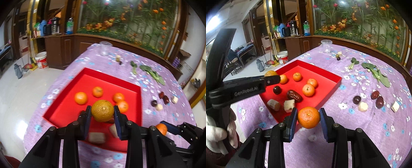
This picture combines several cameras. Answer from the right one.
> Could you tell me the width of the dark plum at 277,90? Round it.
The breadth of the dark plum at 277,90 is about 3 cm.
